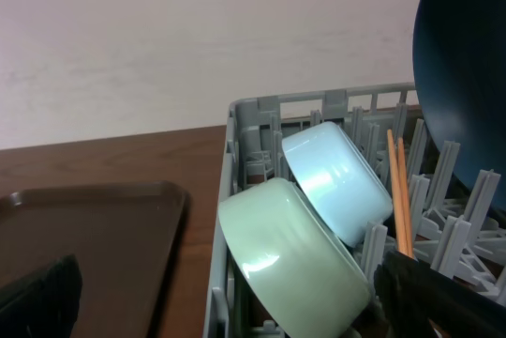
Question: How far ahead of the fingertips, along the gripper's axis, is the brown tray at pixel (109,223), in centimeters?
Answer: 25 centimetres

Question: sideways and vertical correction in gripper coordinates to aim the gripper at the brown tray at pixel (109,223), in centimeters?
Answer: 15 centimetres left, 16 centimetres down

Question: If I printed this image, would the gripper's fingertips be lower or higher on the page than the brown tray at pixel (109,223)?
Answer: lower

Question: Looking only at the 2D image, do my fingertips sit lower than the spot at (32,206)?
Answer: yes

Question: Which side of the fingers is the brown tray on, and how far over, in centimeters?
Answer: 15 centimetres left

